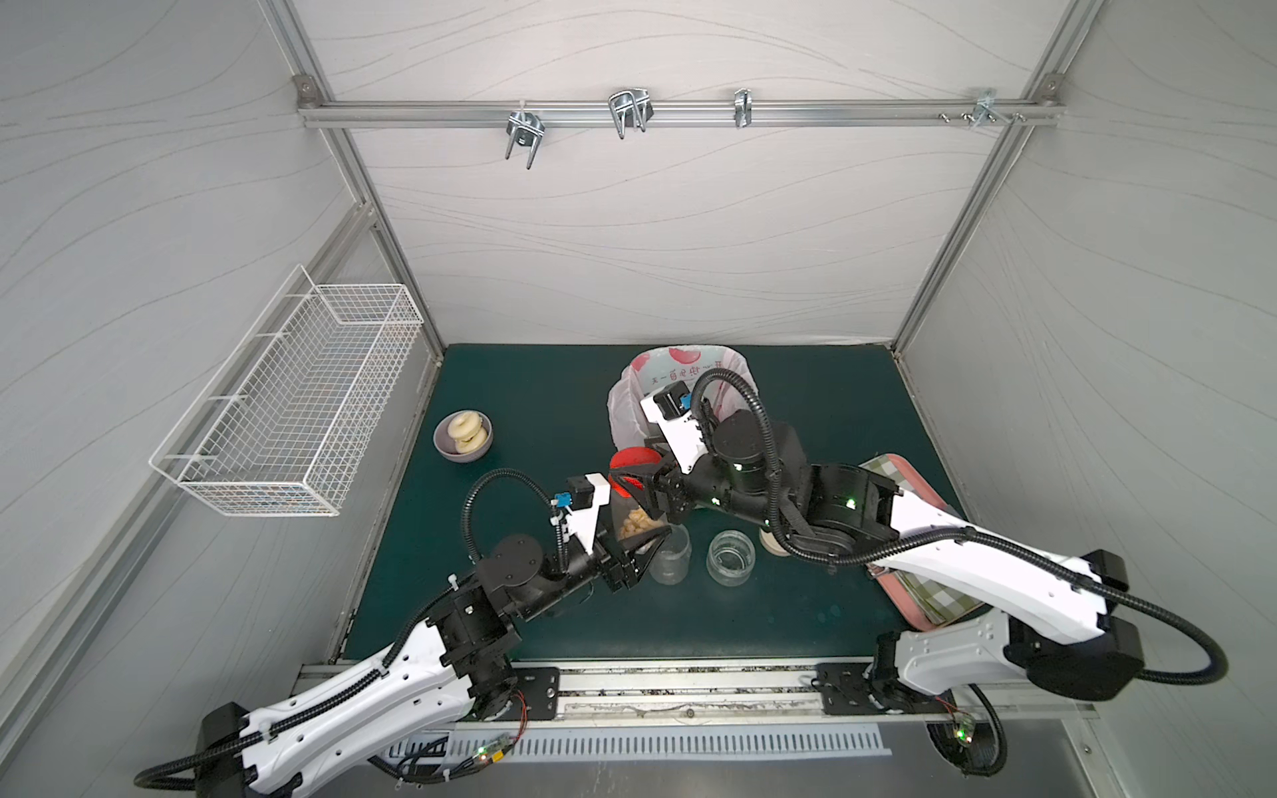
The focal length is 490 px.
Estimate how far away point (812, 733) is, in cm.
72.2
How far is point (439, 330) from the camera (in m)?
1.219
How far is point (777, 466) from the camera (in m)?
0.409
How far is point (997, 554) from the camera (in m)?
0.421
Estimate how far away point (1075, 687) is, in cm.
43.6
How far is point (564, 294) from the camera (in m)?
1.146
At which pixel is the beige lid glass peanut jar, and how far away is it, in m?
(731, 556), 0.893 m
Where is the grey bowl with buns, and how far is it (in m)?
(463, 436), 0.983 m
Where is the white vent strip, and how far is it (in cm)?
(795, 741), 71.4 cm
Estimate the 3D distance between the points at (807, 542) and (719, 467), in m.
0.108
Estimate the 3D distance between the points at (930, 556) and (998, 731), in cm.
54.2
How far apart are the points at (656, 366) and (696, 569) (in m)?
0.372
